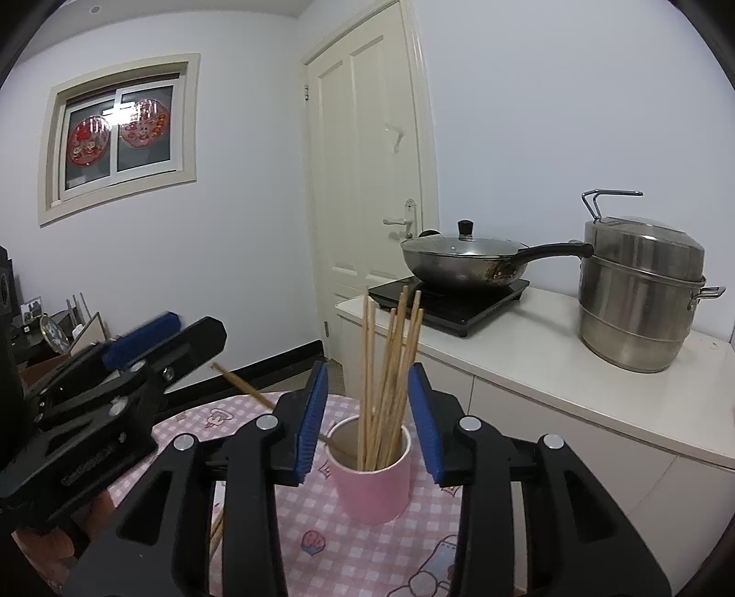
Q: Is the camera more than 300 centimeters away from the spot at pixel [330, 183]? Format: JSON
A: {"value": false}
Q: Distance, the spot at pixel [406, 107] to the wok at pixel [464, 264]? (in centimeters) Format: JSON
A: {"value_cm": 77.4}
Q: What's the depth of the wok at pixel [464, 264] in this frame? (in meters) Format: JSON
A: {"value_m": 0.527}
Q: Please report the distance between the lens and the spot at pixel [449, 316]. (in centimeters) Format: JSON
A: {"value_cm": 51.2}
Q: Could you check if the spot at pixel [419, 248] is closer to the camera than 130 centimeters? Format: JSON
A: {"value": true}
